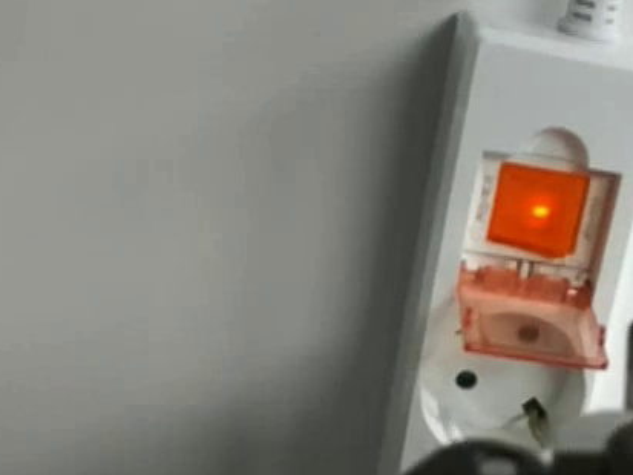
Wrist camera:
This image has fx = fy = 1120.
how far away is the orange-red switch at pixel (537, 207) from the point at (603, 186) 16 mm.
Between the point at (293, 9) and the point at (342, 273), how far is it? 69 mm.
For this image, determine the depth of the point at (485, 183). 259 mm.
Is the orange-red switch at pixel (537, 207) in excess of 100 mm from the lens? Yes.
